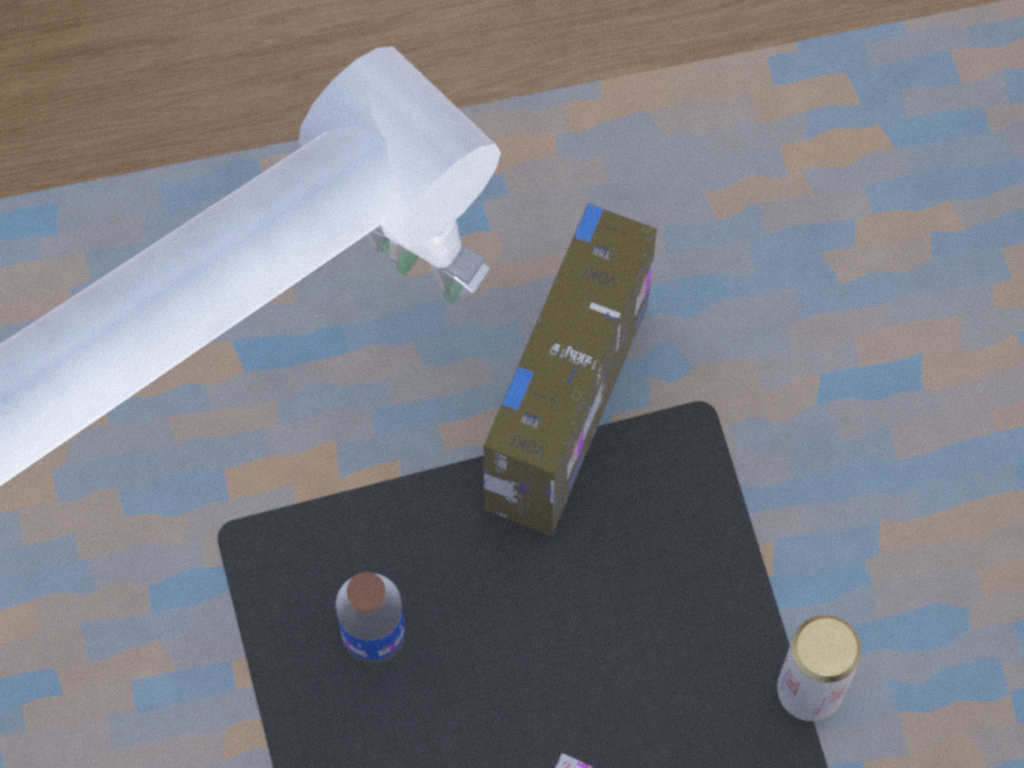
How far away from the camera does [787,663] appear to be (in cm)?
221.0

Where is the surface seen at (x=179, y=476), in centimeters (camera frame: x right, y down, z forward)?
(-27.3, 7.6, 236.2)

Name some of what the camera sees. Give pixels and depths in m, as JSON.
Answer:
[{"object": "can", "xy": [819, 667], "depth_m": 2.167}]

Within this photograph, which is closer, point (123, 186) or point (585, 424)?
point (585, 424)

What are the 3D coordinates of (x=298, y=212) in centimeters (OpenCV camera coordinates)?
(-13.5, -10.9, 182.3)

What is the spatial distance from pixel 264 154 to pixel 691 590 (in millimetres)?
527

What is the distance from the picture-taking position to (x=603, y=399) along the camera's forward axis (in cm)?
234.0

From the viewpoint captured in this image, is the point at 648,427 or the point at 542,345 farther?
the point at 648,427

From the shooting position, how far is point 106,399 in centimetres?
174.6

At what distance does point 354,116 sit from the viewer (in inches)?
73.77

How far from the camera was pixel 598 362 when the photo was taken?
221.7 cm

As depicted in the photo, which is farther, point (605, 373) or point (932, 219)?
point (932, 219)

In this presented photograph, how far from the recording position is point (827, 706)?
2.25m

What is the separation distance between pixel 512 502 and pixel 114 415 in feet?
1.14

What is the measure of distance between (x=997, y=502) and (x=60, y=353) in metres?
0.93

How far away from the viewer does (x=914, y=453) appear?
2.37 meters

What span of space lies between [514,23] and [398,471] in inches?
43.51

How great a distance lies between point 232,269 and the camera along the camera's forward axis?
179.2 centimetres
